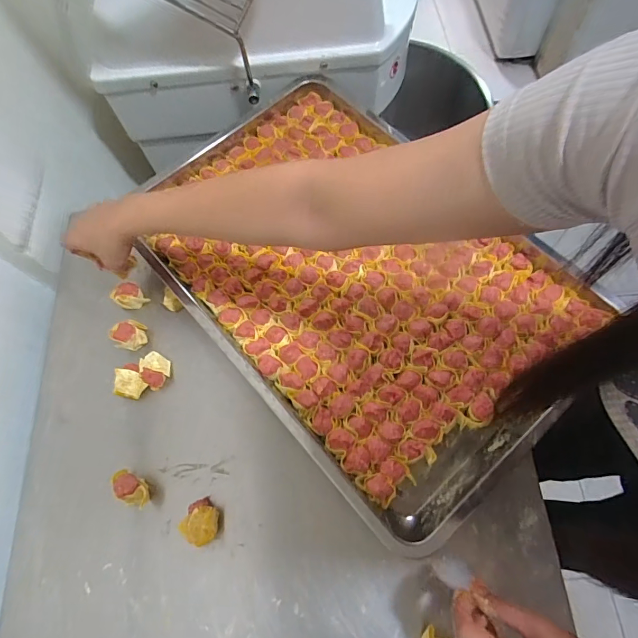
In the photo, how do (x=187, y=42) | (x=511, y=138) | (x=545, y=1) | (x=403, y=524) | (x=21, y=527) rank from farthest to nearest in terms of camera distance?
(x=545, y=1) > (x=187, y=42) > (x=21, y=527) > (x=403, y=524) > (x=511, y=138)

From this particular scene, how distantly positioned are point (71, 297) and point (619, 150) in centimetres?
60.9

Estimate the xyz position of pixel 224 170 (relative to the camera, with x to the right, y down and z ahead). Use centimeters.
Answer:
(-14.2, -22.2, 62.7)

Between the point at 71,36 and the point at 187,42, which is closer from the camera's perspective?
the point at 187,42

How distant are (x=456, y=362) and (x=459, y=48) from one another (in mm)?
1634

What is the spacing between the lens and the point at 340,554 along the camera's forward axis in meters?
0.454

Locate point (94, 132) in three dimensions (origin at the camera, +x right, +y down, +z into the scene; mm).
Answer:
(-409, -338, 761)

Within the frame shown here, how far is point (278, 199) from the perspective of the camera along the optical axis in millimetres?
345

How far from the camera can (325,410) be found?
48.0cm

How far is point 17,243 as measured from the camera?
555mm

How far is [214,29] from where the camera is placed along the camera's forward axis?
0.571 meters

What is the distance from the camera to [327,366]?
1.654 ft

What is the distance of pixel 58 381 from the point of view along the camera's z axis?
1.804 ft

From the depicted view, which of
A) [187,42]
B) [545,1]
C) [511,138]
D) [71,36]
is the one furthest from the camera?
[545,1]

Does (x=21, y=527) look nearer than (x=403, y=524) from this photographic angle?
No

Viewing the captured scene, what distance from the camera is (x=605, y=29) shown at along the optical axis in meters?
1.352

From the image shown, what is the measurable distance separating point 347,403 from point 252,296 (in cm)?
18.3

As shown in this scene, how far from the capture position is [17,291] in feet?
1.911

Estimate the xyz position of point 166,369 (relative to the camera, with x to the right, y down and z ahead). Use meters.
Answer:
(-0.196, 0.065, 0.535)

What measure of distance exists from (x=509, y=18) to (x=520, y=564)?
5.570 ft

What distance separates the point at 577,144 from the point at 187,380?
1.561ft

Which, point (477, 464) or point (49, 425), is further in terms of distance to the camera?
point (49, 425)

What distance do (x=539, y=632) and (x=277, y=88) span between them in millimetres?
747
